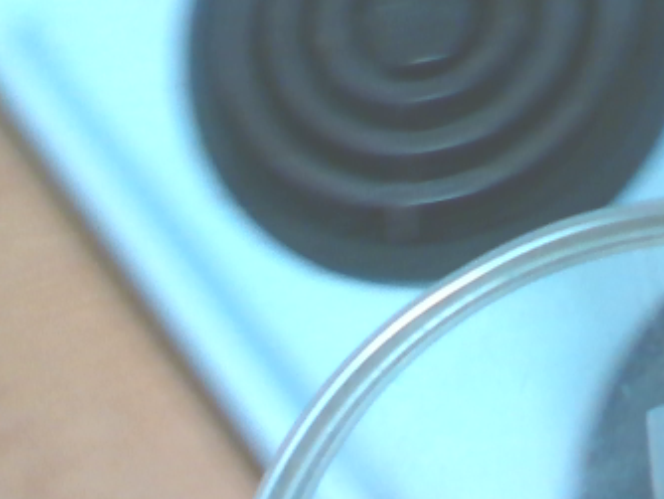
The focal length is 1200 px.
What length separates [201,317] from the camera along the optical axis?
1.374 ft

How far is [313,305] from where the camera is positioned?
16.28 inches

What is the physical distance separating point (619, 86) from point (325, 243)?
11.3 cm

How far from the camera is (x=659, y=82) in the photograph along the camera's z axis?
39.7 centimetres

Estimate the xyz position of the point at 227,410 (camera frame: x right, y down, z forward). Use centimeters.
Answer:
(-3.4, 5.3, 40.9)

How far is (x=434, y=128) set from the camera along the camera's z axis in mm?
409

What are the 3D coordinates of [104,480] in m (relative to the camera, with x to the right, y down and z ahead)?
(-0.075, 0.077, 0.416)

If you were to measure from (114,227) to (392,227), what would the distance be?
3.93 inches

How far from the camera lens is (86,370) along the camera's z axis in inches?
16.70

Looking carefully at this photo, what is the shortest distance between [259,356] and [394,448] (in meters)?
0.055

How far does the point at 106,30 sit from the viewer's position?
1.482 feet

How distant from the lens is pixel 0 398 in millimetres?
430

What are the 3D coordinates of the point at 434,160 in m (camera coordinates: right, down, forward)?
(0.035, -0.030, 0.408)

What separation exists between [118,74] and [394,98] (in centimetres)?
10.6

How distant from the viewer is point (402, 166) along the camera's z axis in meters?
0.410

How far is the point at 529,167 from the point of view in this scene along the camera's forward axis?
15.70 inches

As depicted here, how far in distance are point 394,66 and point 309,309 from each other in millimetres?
89

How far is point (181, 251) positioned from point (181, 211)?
1.5 cm
